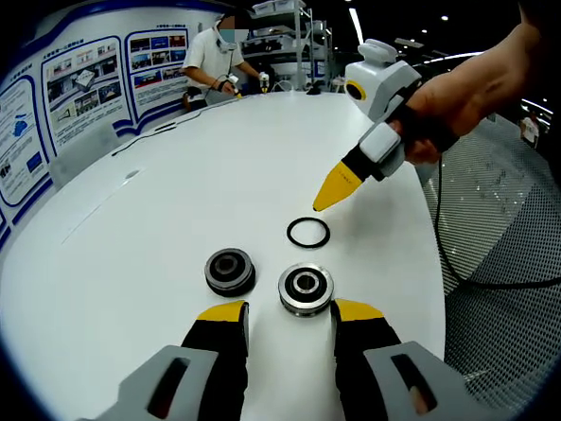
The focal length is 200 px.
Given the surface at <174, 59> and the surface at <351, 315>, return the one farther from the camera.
surface at <174, 59>

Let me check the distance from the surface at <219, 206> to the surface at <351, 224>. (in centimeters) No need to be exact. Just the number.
17

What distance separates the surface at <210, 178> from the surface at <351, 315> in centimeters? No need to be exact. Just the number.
30

